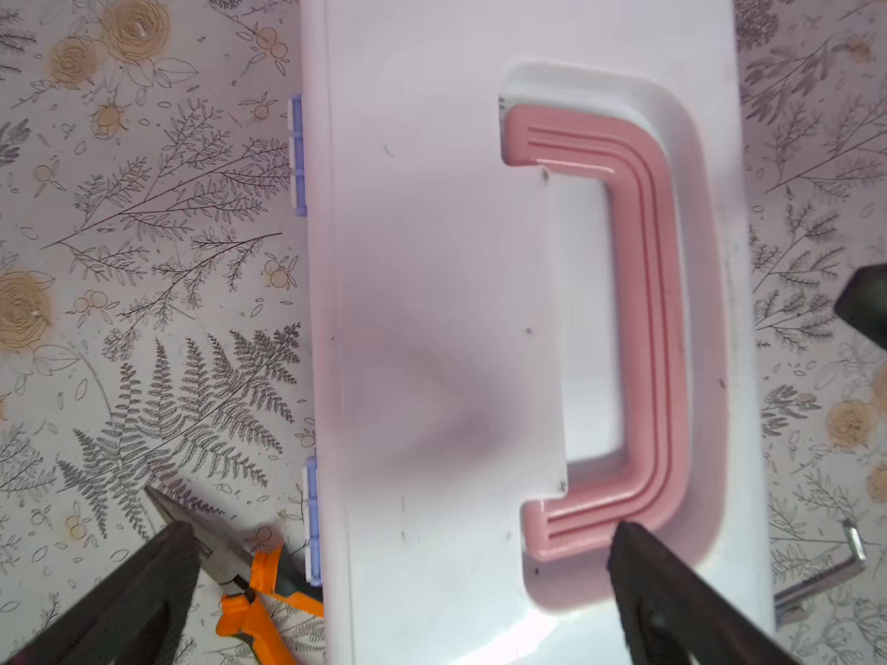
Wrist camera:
Camera's view: is rightward or leftward the way to push the pliers at (x=265, y=573) so it ends up touching the pink handle at (x=572, y=142)?
Answer:
rightward
Suppose one were moved onto the camera's line of sight to the other, both keeping their distances. Which of the pliers at (x=265, y=573) or the pink handle at (x=572, y=142) would do the blocking?
Answer:
the pink handle
From the camera's view, the pliers at (x=265, y=573) is on which side of the pink handle at (x=572, y=142): left or right?
Answer:
left
Starting at the camera, which would the arm touch after the shorter straight move, the pink handle at (x=572, y=142) or the pliers at (x=265, y=573)?
Answer:
the pink handle
